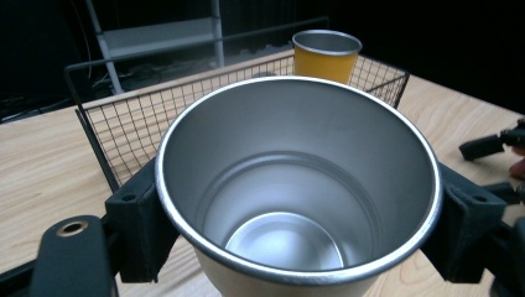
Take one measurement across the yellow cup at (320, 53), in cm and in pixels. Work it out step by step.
Physical span: about 7.1 cm
Opposite edges: (295, 49), (355, 60)
Apparent span = sqrt((355 - 295)^2 + (60 - 49)^2) = 61 px
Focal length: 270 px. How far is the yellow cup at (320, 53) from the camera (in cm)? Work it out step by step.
Depth = focal length * physical span / apparent span = 270 * 7.1 / 61 = 31.4 cm
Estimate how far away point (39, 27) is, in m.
1.231
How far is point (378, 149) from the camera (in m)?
0.088
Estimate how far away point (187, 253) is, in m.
0.234
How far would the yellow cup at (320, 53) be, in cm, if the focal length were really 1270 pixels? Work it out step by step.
Depth = focal length * physical span / apparent span = 1270 * 7.1 / 61 = 147.8 cm
